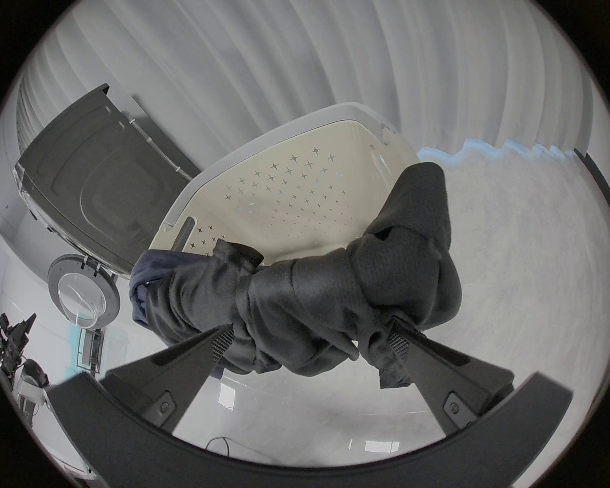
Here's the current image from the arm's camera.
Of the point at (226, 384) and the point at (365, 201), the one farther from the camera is the point at (226, 384).
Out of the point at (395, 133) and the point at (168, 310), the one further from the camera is the point at (168, 310).
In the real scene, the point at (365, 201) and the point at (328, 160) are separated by 11.5 centimeters, point to point.
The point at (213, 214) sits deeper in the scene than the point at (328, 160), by 9.3 centimeters.
